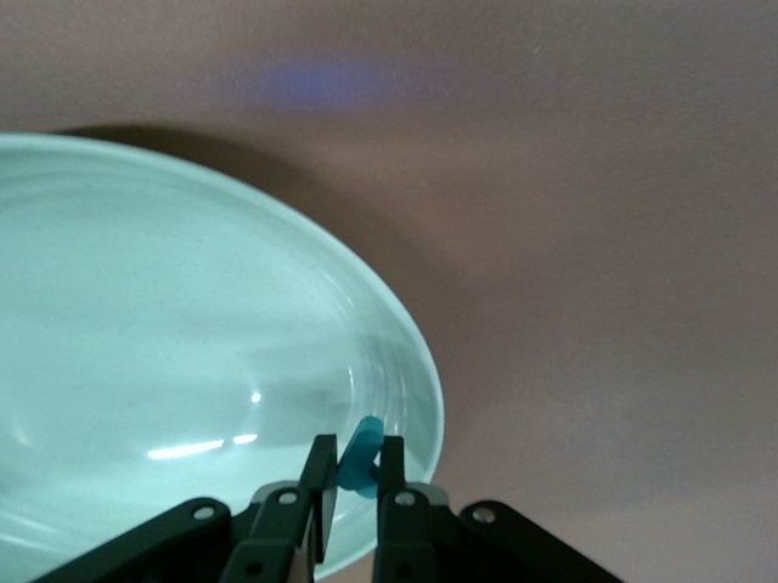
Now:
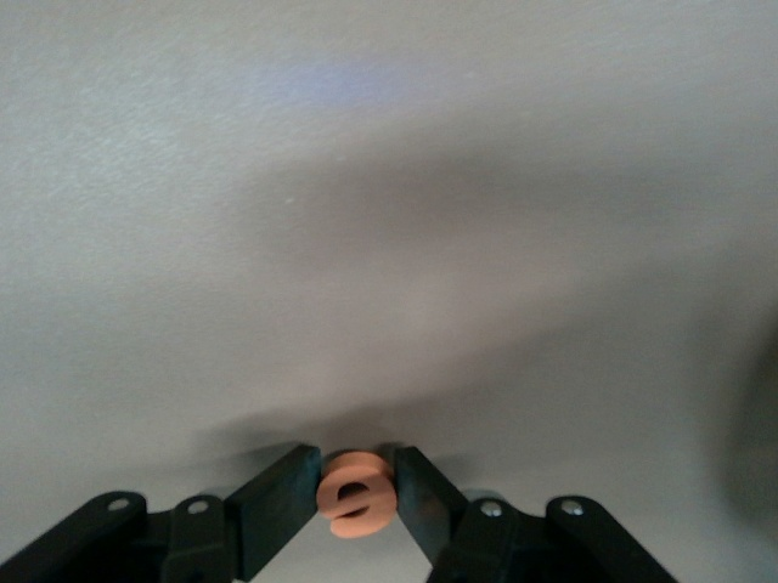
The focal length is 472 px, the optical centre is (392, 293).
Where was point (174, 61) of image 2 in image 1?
out of view
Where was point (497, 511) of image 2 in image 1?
on the gripper
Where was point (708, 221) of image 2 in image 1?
out of view
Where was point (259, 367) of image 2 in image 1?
out of view
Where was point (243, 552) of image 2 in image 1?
on the gripper
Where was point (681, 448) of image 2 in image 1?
out of view
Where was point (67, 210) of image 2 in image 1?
out of view
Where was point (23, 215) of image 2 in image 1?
out of view
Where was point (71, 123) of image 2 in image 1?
out of view
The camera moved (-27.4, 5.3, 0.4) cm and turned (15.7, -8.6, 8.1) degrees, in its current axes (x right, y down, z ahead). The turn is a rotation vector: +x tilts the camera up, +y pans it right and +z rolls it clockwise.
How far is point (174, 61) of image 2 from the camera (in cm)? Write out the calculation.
In image 1: out of view, so can't triangulate
Depth by eye ~ 12.5 cm
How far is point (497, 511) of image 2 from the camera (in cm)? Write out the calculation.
In image 1: it moves with the camera, so can't triangulate
Depth by eye ~ 11.1 cm
